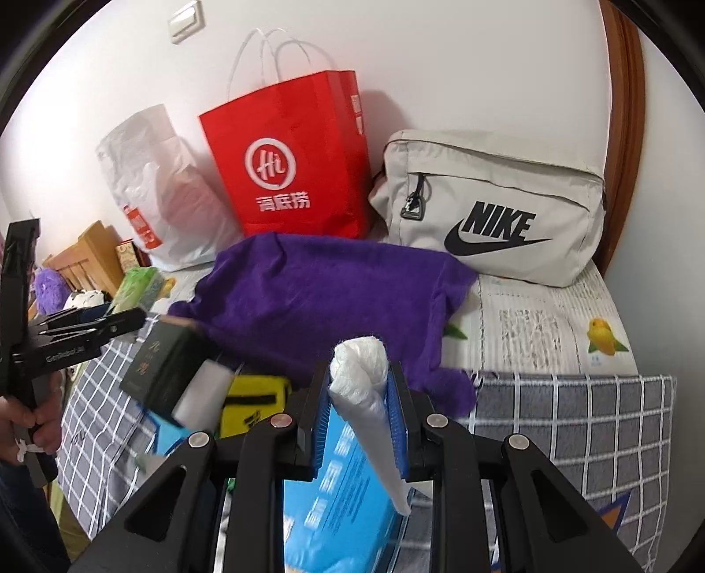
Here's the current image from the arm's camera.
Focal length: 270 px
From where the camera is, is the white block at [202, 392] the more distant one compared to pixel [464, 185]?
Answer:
no
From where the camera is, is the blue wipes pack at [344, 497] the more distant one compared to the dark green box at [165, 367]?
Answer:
no
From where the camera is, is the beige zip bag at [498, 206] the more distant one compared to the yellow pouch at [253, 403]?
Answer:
yes
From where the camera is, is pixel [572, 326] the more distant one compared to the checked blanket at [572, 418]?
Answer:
yes
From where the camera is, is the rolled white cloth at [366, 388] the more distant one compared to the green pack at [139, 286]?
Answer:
no
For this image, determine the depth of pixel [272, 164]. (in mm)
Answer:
about 348 millimetres
